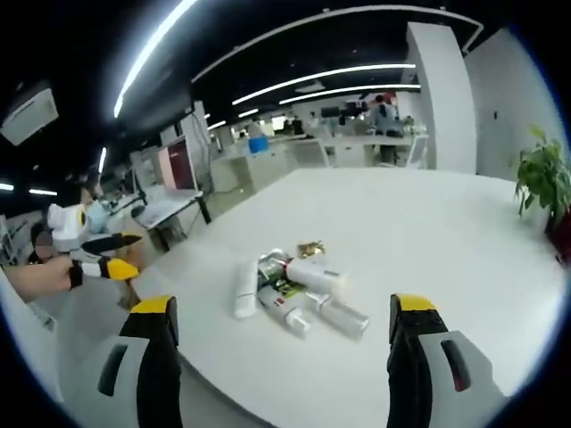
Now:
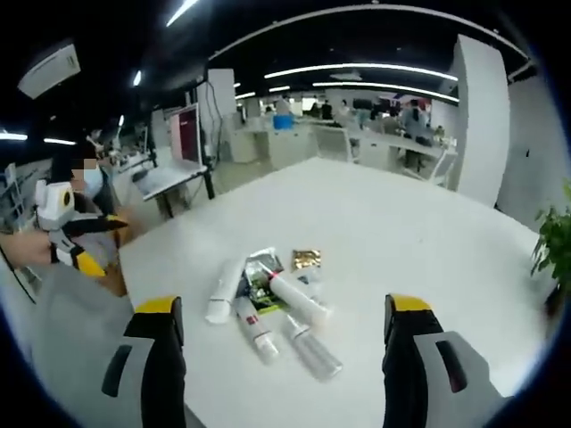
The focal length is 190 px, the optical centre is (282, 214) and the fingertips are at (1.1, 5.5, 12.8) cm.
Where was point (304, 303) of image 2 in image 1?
[320, 279]
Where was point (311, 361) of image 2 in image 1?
[340, 322]
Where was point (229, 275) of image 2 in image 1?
[248, 274]
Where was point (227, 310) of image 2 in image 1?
[254, 302]
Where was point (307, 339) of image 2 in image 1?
[331, 303]
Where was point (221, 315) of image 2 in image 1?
[250, 305]
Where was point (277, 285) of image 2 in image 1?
[293, 271]
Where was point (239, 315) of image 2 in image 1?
[265, 304]
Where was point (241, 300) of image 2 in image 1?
[264, 290]
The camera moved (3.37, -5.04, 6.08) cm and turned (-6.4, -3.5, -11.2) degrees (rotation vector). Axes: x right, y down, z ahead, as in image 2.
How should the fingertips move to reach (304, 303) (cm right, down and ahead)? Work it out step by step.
Match in image 1: (320, 279)
Lens distortion: too large to triangulate
Depth ≈ 27.5 cm
Right of the camera ≈ 3.5 cm
Down from the camera ≈ 14.0 cm
Offset = (right, down, depth) − fingertips = (3.5, 14.0, 27.5) − (1.1, 5.5, 12.8) = (2.4, 8.5, 14.7) cm
Between the fingers? no
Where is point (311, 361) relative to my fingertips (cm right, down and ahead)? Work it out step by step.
Match in image 1: (340, 322)
Lens distortion: too large to triangulate
Depth ≈ 20.5 cm
Right of the camera ≈ 4.1 cm
Down from the camera ≈ 20.7 cm
Offset = (right, down, depth) − fingertips = (4.1, 20.7, 20.5) − (1.1, 5.5, 12.8) = (3.0, 15.2, 7.7) cm
Between the fingers? no
